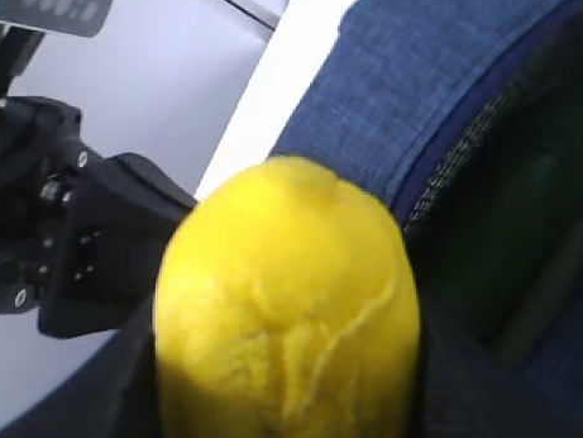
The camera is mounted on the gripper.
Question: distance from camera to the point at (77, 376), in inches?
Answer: Somewhere near 3.5 inches.

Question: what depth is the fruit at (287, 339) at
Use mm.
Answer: Maybe 90 millimetres.

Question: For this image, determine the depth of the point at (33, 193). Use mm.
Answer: Looks like 208 millimetres.

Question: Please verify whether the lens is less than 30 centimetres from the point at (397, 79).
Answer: yes

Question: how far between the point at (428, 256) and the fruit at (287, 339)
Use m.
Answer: Just about 0.214 metres.

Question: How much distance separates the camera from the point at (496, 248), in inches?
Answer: Estimated at 10.6 inches.

